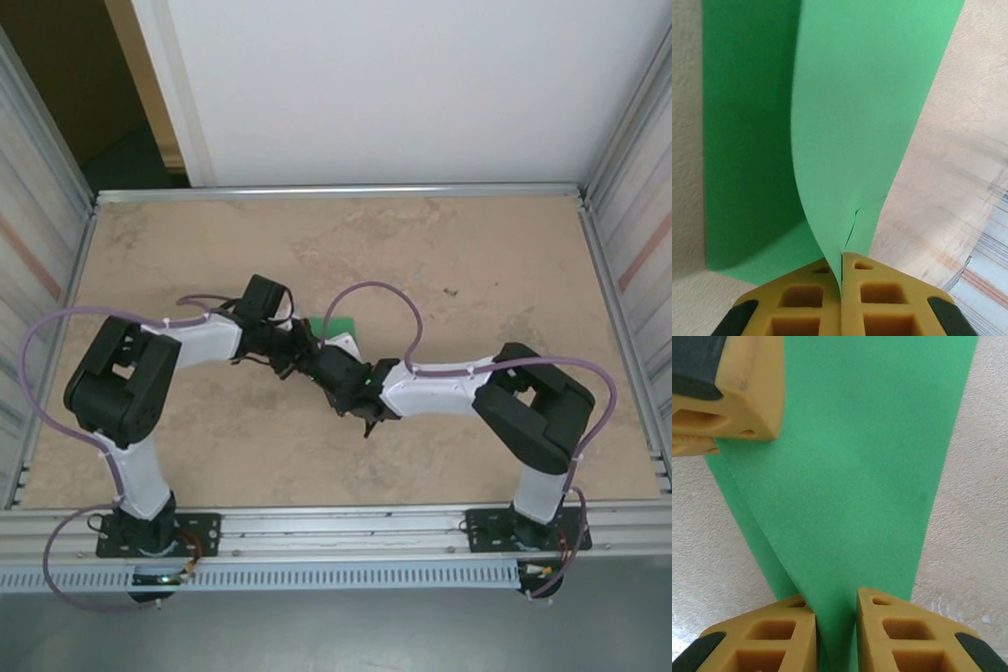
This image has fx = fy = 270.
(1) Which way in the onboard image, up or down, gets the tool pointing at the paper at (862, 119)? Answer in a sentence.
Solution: From the wrist cam's viewpoint, getting the tool on the paper at (862, 119) means going up.
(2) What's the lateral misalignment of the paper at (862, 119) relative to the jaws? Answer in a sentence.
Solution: Relative to the jaws, the side-to-side position of the paper at (862, 119) is 0.3 inches to the right.
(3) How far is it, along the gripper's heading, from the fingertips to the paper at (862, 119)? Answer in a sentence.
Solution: Ignoring sideways offset, the paper at (862, 119) is ahead of the fingertips along the approach axis by 0.9 inches.
